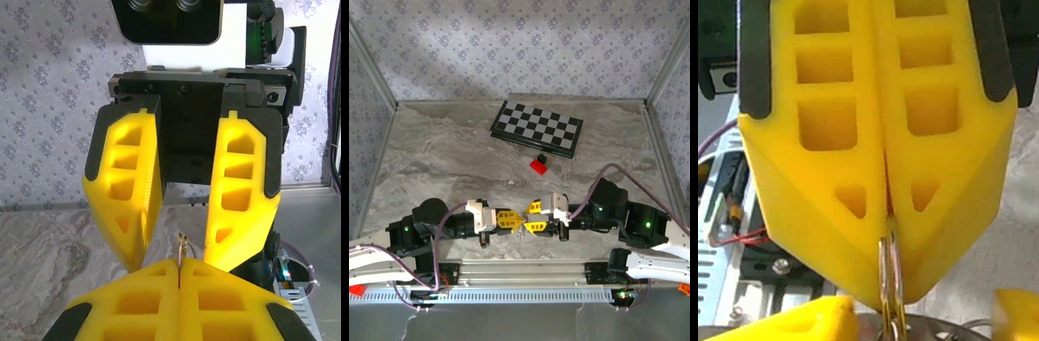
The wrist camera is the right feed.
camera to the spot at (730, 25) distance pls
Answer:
Roughly 14.5 cm
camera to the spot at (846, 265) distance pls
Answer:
Roughly 9.9 cm
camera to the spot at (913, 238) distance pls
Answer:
Roughly 9.2 cm
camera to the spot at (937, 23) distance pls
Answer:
Roughly 10.6 cm
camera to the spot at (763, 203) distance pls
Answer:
Roughly 10.9 cm
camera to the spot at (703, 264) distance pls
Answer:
Roughly 49.2 cm
